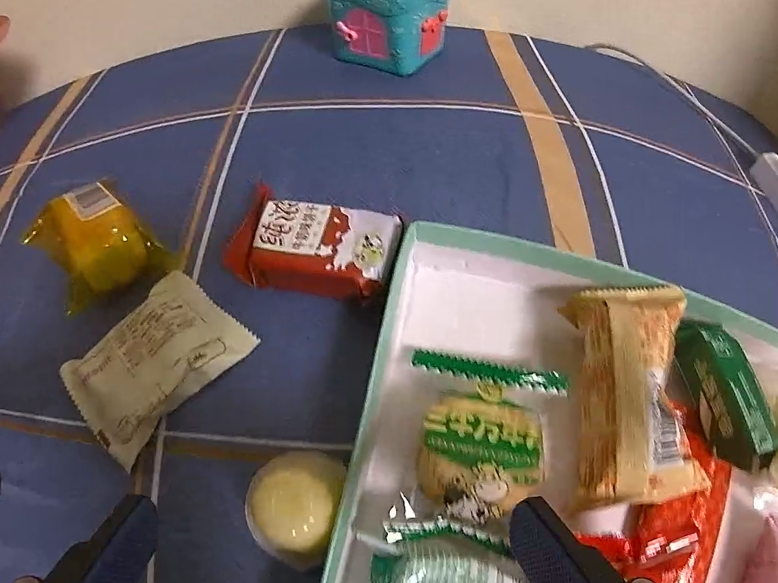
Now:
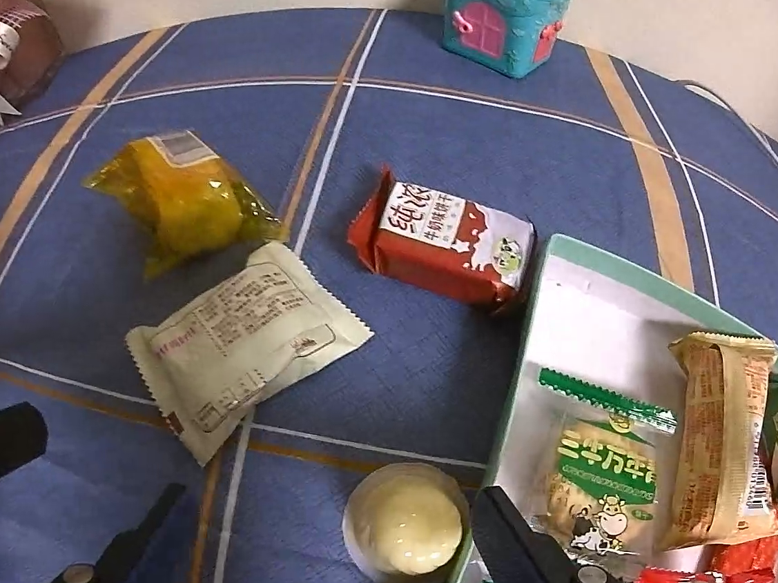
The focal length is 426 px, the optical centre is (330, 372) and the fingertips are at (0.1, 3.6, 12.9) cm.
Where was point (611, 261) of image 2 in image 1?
[483, 238]
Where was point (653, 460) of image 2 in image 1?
[536, 425]
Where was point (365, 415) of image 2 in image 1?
[256, 413]
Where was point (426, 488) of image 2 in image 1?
[305, 473]
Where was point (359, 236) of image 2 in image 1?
[236, 256]
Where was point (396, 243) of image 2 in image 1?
[267, 257]
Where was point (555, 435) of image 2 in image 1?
[424, 412]
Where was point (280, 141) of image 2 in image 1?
[184, 175]
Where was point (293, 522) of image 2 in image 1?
[205, 513]
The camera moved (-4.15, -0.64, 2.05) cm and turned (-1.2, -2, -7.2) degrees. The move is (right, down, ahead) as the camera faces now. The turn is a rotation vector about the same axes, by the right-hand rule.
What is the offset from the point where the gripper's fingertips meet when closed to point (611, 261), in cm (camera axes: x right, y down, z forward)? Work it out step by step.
Match in image 1: (483, 238)
Lens distortion: too large to triangulate
Depth ≈ 14.6 cm
Right of the camera ≈ 11.9 cm
Down from the camera ≈ -4.7 cm
Offset = (right, down, depth) - fingertips = (11.9, -4.7, 14.6) - (0.1, 3.6, 12.9) = (11.8, -8.3, 1.7) cm
Would closing now pinch that exact spot? no
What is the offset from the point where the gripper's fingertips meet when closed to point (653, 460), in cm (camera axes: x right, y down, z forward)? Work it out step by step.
Match in image 1: (536, 425)
Lens distortion: too large to triangulate
Depth ≈ 12.1 cm
Right of the camera ≈ 11.9 cm
Down from the camera ≈ 3.2 cm
Offset = (right, down, depth) - fingertips = (11.9, 3.2, 12.1) - (0.1, 3.6, 12.9) = (11.8, -0.4, -0.8) cm
Would closing now pinch that exact spot? no
